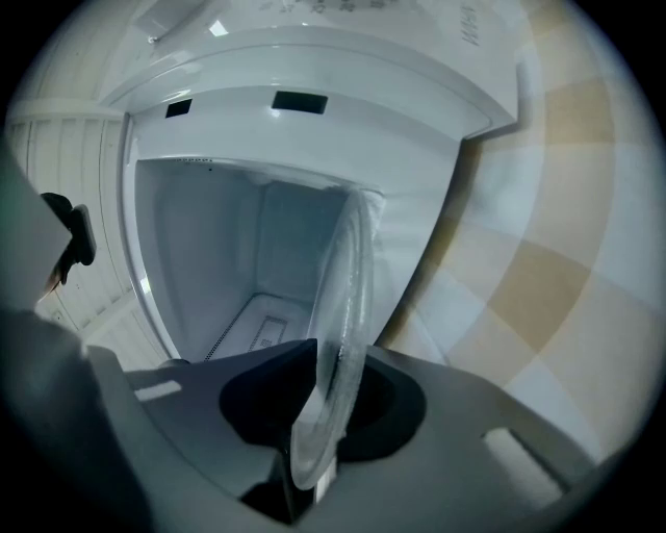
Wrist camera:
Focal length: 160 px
Q: Estimate the camera's range to pixel <470, 257>. Report lengths in meters. Number only.
A: 0.066
Q: What's the depth of pixel <253, 333> in this frame in meters? Number only.
A: 0.301
Q: I'd like the distance from the camera to pixel <259, 217>. Report lengths in meters. Number only.
A: 0.314
